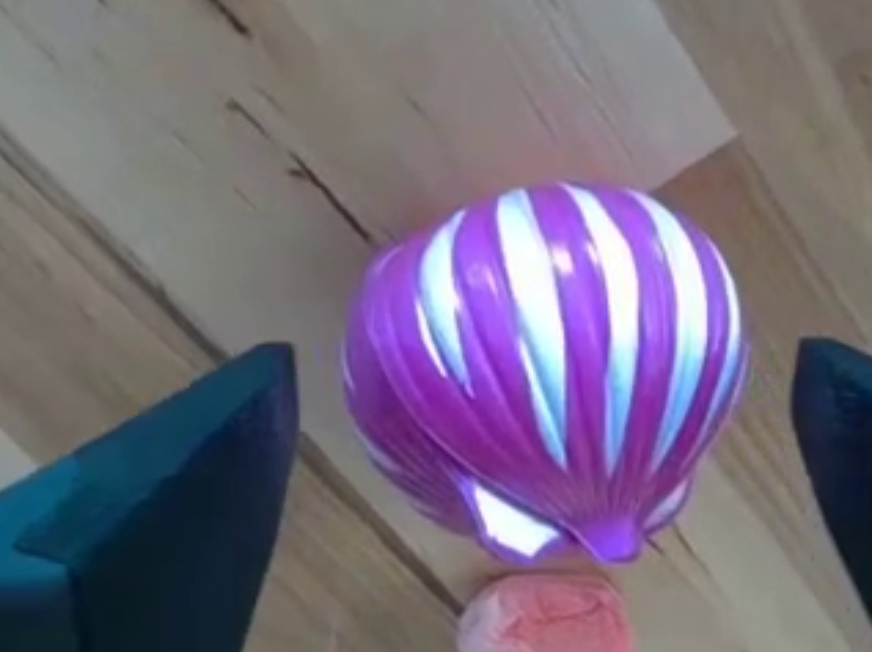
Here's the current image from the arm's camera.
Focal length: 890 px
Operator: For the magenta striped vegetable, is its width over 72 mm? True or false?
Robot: false
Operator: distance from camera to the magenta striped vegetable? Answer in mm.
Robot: 98
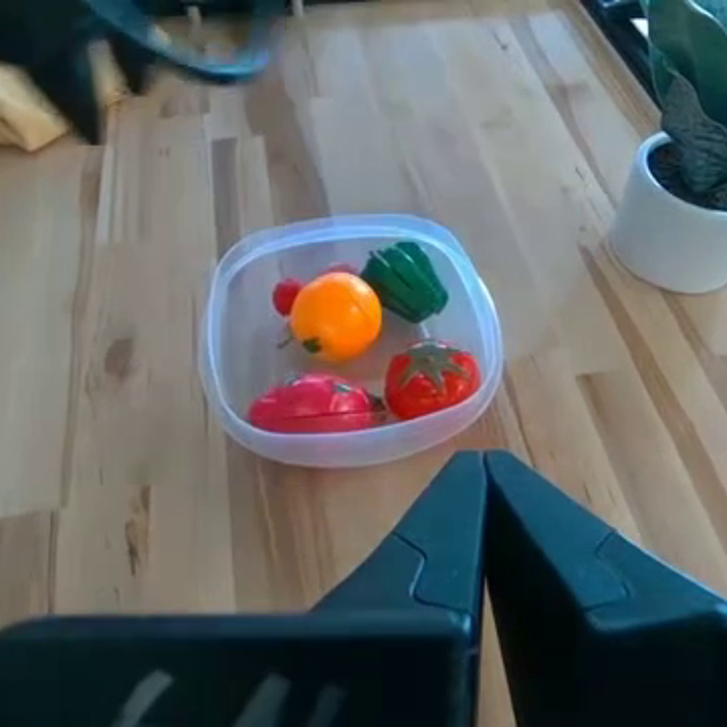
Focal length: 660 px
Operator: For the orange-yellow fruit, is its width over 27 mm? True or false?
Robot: true
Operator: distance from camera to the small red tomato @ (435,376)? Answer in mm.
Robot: 380
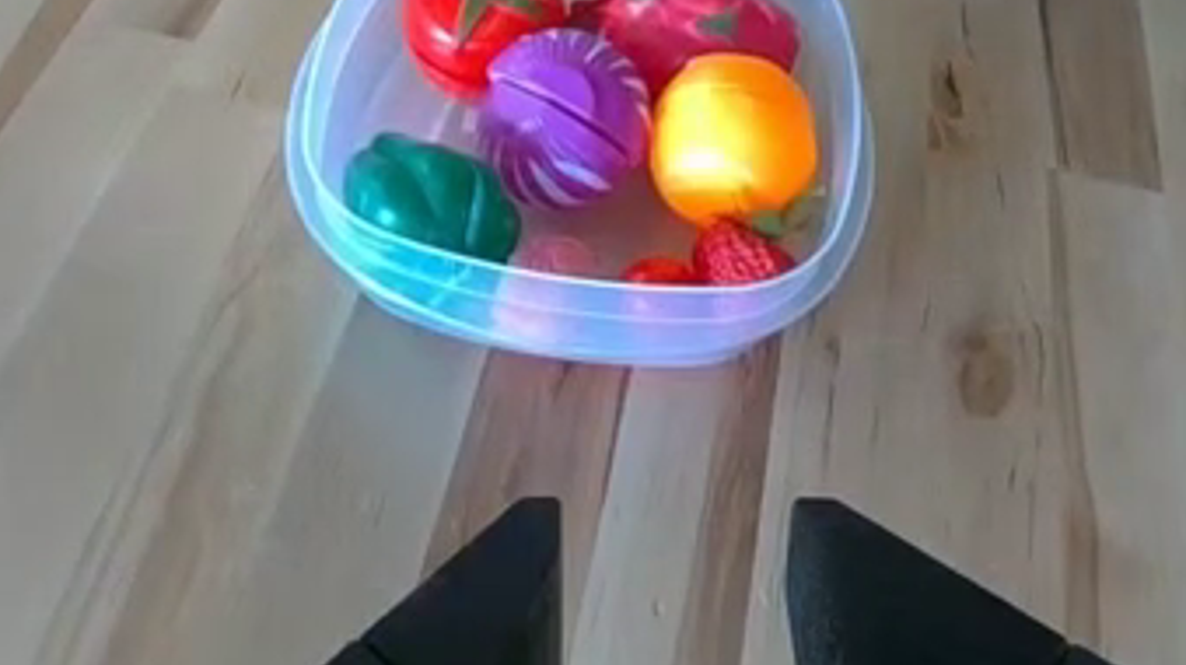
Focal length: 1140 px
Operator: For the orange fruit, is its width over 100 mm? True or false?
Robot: false
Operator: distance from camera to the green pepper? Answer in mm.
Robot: 316
